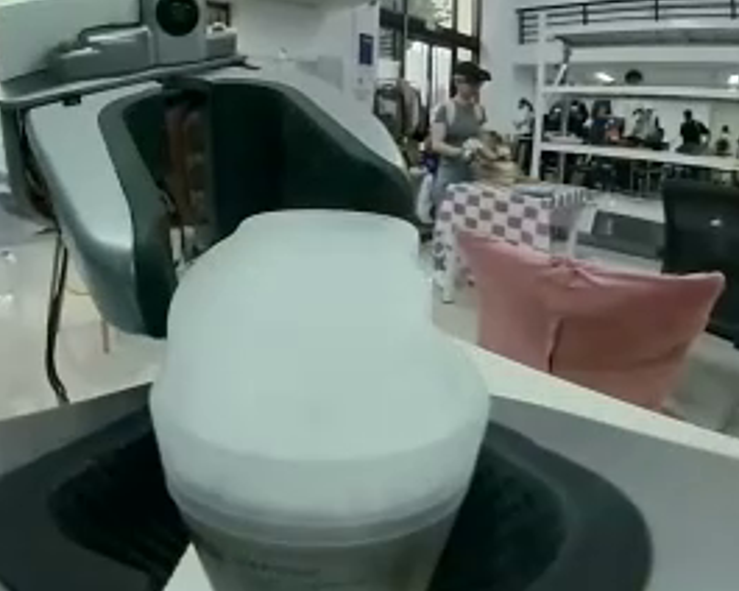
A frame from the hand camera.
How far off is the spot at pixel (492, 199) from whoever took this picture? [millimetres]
2528 mm
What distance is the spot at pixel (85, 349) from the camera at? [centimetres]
212.5 cm
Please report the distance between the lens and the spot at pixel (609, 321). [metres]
0.978 m
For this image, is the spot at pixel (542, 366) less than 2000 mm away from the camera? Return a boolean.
true
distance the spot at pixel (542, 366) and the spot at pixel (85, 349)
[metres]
2.253 m
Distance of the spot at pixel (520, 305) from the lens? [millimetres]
1144 mm
